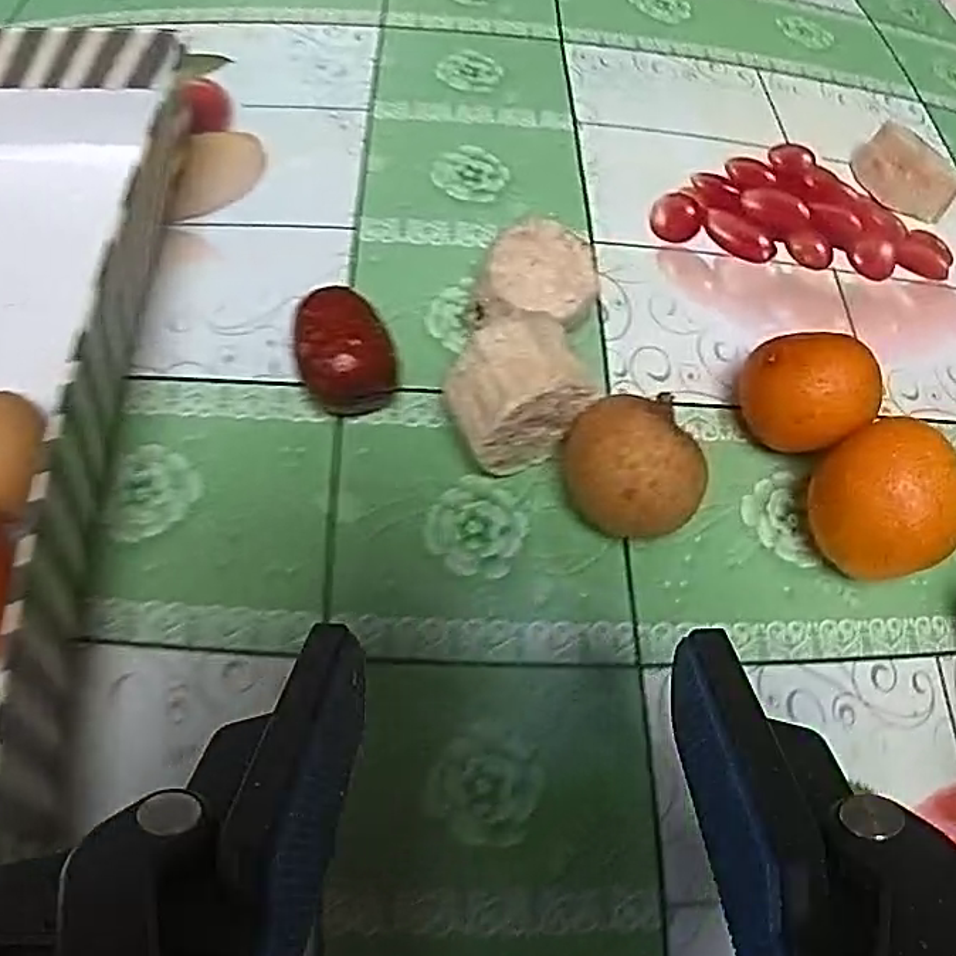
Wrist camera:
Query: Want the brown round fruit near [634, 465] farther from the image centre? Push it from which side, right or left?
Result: left
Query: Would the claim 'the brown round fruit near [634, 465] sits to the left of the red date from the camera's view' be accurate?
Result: no
